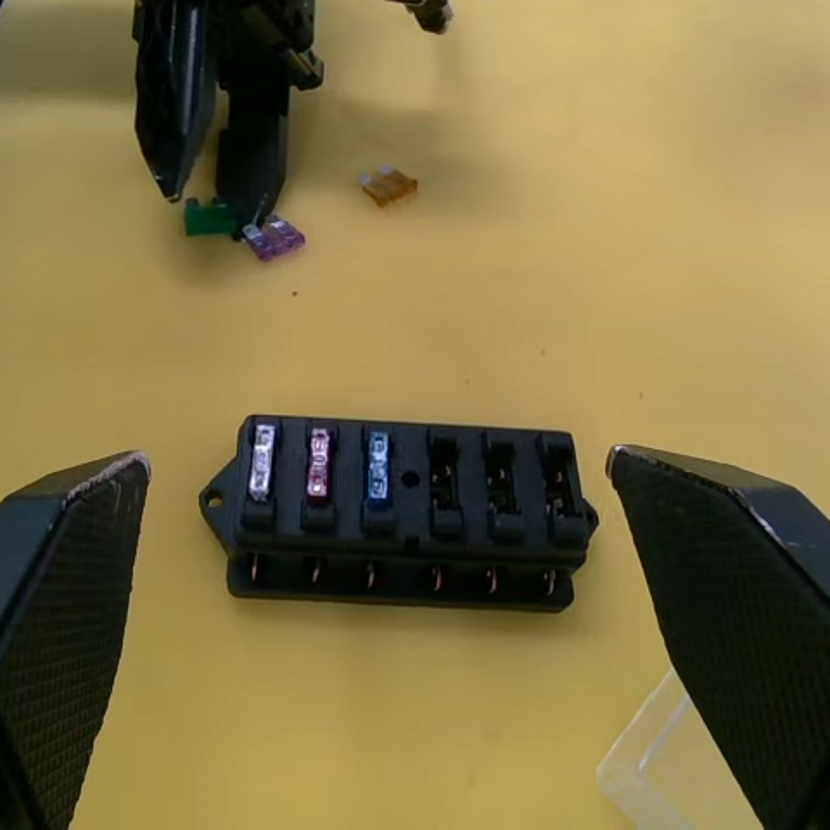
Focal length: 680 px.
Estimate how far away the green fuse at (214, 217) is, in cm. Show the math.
True size ≈ 1.8 cm
Endpoints: (184, 217), (234, 217)
Size in pixels = 234 − 184 = 50 px
Depth = focal length × true size / size in pixels = 680 × 1.8 / 50 = 24.5 cm
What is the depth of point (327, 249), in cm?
25.8
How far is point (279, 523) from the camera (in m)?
0.174
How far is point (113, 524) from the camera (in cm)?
8.8
